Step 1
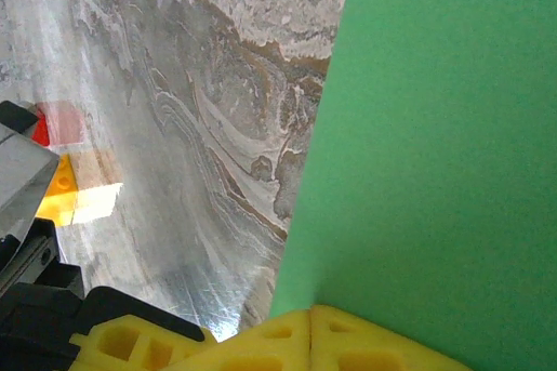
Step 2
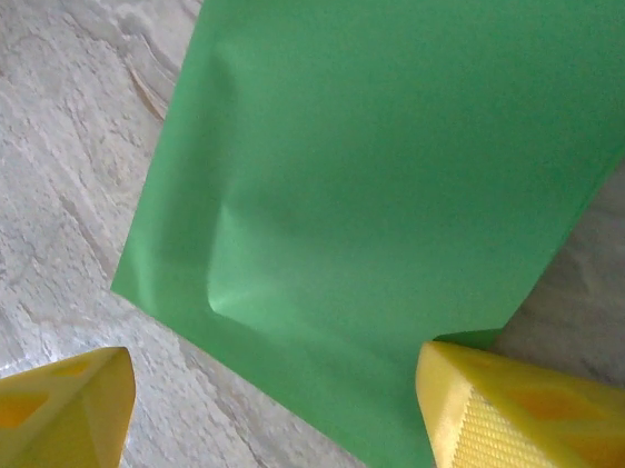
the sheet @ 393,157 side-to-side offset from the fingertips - 2.5 centimeters to the right
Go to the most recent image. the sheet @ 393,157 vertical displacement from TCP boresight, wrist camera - 4.1 centimeters up
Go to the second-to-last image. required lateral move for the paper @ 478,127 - right
